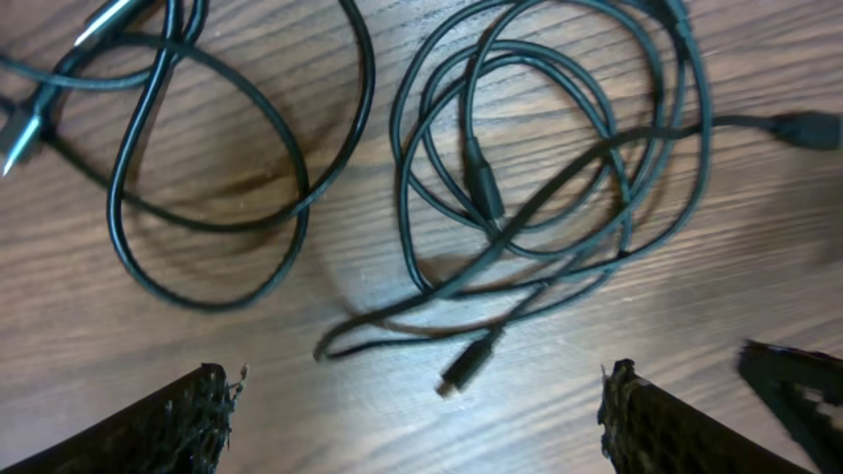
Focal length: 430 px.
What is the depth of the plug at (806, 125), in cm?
20.3
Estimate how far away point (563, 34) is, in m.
0.181
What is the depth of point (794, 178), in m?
0.216
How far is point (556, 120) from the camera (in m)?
0.193
